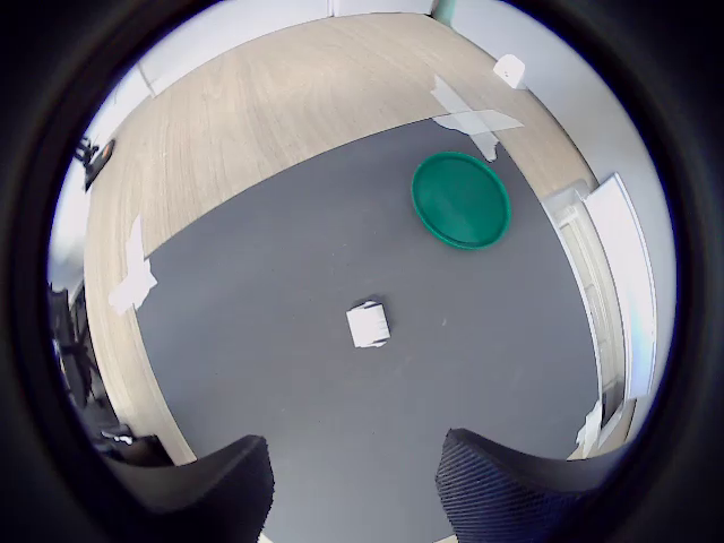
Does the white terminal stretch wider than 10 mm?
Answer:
Yes.
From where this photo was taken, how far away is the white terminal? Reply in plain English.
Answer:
Its depth is about 213 mm.
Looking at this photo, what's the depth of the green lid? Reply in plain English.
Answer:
242 mm or so.
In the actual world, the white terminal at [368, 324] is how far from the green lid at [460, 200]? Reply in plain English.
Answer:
Estimated: 123 mm.
